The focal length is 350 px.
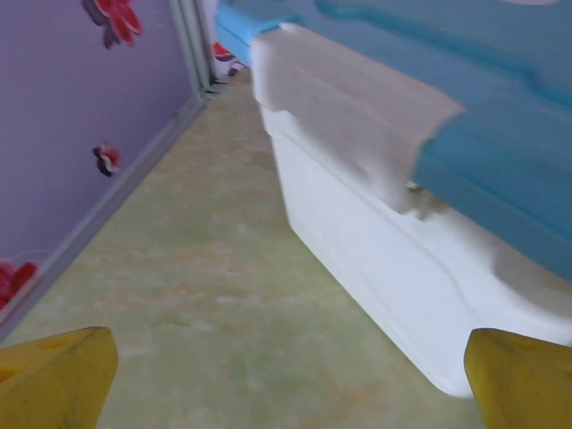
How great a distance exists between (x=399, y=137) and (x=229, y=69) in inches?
20.39

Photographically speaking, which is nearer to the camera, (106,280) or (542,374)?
(542,374)

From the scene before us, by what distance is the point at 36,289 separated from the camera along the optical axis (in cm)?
30.8

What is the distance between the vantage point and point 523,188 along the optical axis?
8.1cm

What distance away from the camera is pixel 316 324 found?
247 millimetres

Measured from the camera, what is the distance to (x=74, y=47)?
0.356m

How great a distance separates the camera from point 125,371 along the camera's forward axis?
9.22 inches

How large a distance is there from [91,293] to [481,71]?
0.971 feet

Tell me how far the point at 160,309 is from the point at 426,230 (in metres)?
0.209

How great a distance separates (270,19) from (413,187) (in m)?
0.106

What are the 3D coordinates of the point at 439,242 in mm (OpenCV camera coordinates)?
(57, 11, 130)

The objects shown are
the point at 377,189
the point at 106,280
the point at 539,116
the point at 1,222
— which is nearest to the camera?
the point at 539,116

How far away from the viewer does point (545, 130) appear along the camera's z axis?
0.085 metres

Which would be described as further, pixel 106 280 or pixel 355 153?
pixel 106 280

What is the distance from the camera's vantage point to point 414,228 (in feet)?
0.459

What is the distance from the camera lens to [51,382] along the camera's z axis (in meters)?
0.071

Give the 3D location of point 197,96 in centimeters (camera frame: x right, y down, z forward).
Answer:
(-13.9, -18.6, 55.2)

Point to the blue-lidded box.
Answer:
(375, 206)
